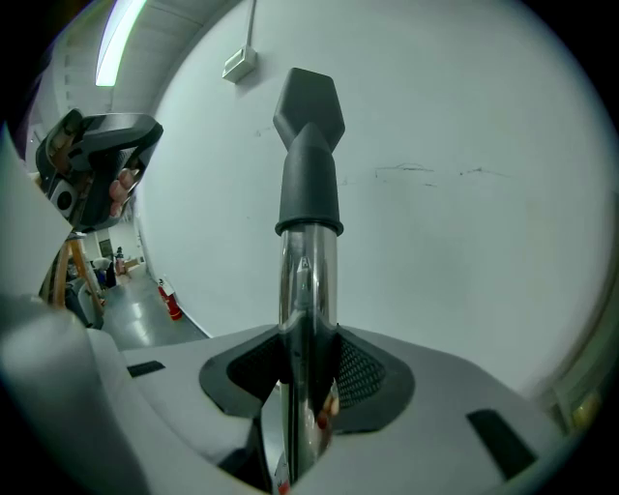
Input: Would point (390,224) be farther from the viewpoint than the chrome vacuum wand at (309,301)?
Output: Yes.
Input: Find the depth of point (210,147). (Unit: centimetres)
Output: About 36.1 centimetres.
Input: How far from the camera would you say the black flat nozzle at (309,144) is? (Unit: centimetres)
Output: About 9.8 centimetres.
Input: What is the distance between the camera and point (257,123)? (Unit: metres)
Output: About 0.267 metres.
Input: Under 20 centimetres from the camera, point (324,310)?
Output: Yes.
